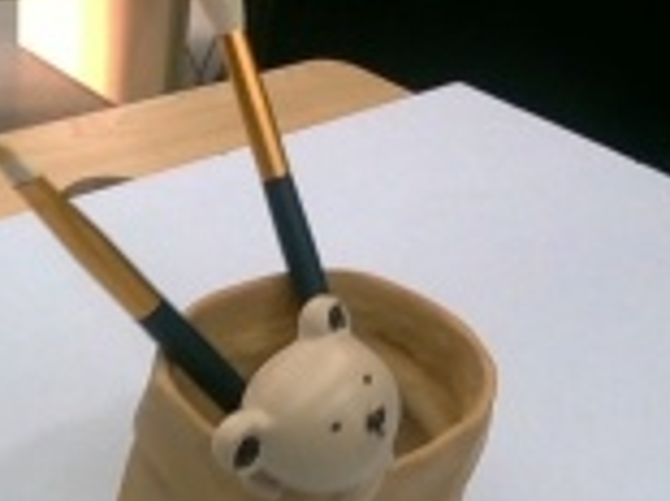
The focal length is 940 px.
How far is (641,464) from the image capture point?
0.308m

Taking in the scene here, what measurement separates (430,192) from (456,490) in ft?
0.880

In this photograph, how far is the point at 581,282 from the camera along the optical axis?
1.315 feet

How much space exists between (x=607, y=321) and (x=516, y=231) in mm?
71

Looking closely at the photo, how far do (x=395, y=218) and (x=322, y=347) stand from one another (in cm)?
26.7

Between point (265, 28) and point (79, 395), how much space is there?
53.32 inches

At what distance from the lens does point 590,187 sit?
0.485 metres

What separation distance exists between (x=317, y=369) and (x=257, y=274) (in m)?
0.209

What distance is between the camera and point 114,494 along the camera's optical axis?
25.7cm

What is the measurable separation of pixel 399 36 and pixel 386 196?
1059 millimetres

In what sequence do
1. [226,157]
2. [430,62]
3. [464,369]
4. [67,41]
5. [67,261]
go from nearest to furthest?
[464,369] → [67,261] → [226,157] → [430,62] → [67,41]

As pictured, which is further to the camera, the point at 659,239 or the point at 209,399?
the point at 659,239

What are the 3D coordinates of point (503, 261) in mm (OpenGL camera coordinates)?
(73, -5, -407)

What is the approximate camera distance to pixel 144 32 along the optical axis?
1.976m

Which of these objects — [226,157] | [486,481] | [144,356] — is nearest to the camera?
[486,481]

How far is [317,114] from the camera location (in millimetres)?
544

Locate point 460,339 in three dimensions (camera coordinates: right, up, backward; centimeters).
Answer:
(2.9, -2.0, -21.8)

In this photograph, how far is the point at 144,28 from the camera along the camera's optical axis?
77.53 inches

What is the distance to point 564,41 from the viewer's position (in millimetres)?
1264

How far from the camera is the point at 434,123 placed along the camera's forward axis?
52.7cm

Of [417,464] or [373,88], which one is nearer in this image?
[417,464]

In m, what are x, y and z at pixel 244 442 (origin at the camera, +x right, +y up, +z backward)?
(-0.015, -0.032, -0.155)

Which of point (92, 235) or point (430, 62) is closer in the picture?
point (92, 235)
